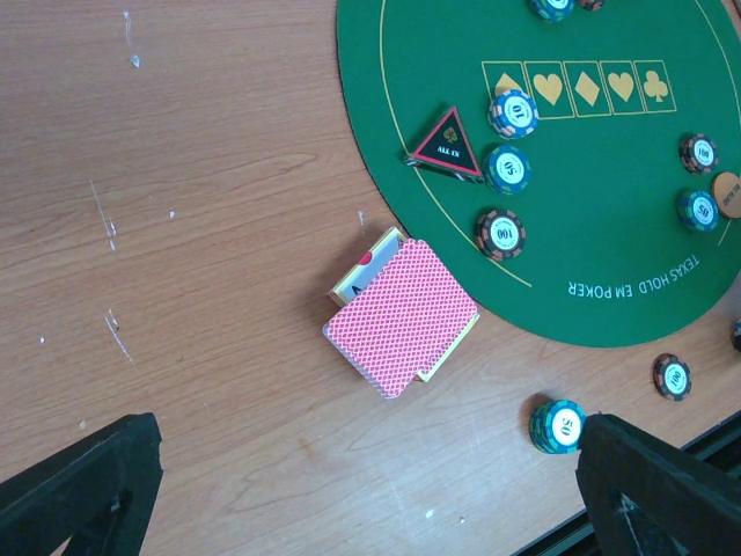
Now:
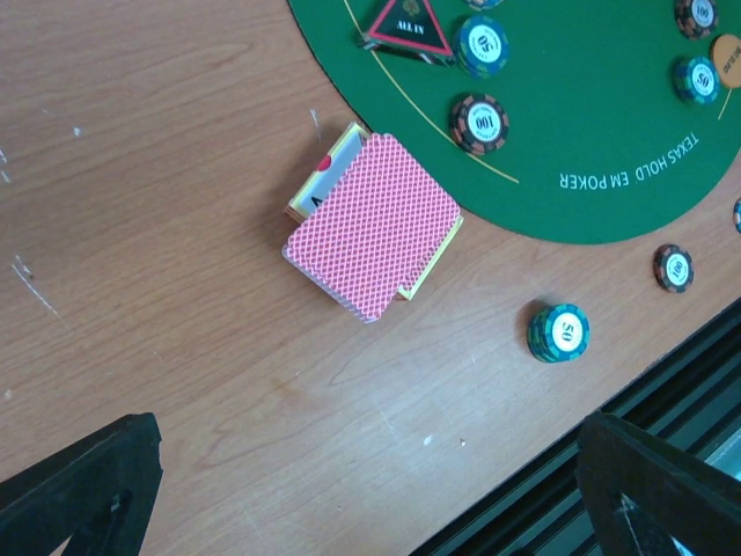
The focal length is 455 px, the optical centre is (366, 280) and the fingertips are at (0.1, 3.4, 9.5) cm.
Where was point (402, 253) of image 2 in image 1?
[423, 341]
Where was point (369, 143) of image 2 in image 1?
[405, 246]
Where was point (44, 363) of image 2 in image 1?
[115, 401]
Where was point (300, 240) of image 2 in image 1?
[339, 322]
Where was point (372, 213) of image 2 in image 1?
[401, 305]
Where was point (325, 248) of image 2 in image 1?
[359, 331]
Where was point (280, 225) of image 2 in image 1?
[323, 305]
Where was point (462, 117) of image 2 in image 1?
[486, 228]
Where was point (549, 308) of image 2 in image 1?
[551, 402]
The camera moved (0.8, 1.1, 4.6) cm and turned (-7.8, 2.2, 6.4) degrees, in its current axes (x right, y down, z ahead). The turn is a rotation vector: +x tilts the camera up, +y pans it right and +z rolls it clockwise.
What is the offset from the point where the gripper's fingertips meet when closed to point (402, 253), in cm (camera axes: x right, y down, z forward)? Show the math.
In image 1: (423, 341)
Lens distortion: small
With the camera's turn undone = (423, 341) rotated by (7.8, -2.2, -6.4) degrees = (408, 273)
Shift in y = 273 - 253 = 20 px
Pixels from centre = 273 - 280 = -7 px
Depth = (focal length · move down - pixels from centre · move ahead) / shift = (455 · 1.1 - (-7) · 4.6) / 20 = (500.5 - (-32.2)) / 20 = 532.7 / 20 = 26.6 cm
Right of the camera = (x - centre x) · depth / focal length = (402 - 366) · 26.6 / 455 = 2.1 cm
Down from the camera = (y - centre y) · depth / focal length = (253 - 280) · 26.6 / 455 = -1.6 cm
Offset = (right, down, depth) - fingertips = (2.1, -1.6, 26.6) - (0.1, 3.4, 9.5) = (2.0, -5.0, 17.1) cm
Would closing now pinch that exact spot? no
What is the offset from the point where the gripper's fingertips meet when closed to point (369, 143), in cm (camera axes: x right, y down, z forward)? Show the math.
In image 1: (405, 246)
Lens distortion: small
With the camera's turn undone = (405, 246) rotated by (7.8, -2.2, -6.4) degrees = (380, 180)
Shift in y = 180 - 143 = 37 px
Pixels from centre = 180 - 280 = -100 px
Depth = (focal length · move down - pixels from centre · move ahead) / shift = (455 · 1.1 - (-100) · 4.6) / 37 = (500.5 - (-460)) / 37 = 960.5 / 37 = 26.0 cm
Right of the camera = (x - centre x) · depth / focal length = (369 - 366) · 26.0 / 455 = 0.2 cm
Down from the camera = (y - centre y) · depth / focal length = (143 - 280) · 26.0 / 455 = -7.8 cm
Offset = (right, down, depth) - fingertips = (0.2, -7.8, 26.0) - (0.1, 3.4, 9.5) = (0.1, -11.2, 16.5) cm
Would closing now pinch that exact spot? no
